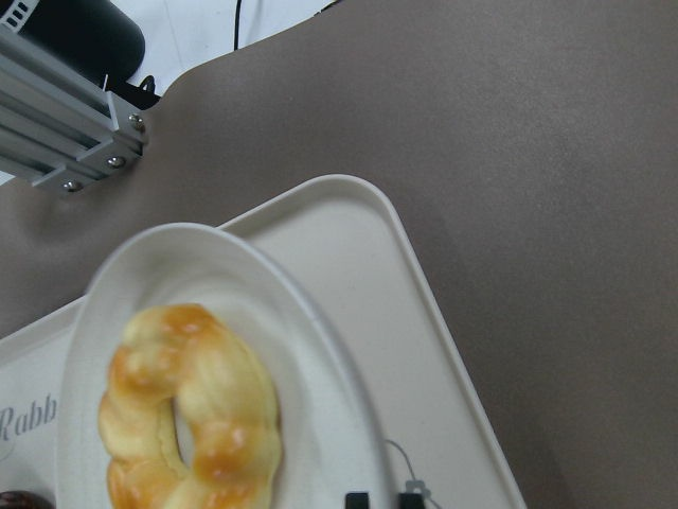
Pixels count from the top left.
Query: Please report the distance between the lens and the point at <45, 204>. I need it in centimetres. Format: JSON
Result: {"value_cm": 31.7}
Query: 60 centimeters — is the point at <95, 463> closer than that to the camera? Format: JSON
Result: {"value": true}
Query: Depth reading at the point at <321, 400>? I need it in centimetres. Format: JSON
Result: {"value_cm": 18.7}
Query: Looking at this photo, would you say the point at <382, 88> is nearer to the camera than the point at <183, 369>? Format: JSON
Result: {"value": false}
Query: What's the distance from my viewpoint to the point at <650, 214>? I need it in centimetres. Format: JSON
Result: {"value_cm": 18.9}
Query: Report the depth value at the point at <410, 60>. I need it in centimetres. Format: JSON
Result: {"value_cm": 23.9}
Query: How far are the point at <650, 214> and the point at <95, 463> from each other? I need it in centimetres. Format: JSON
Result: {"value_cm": 26.1}
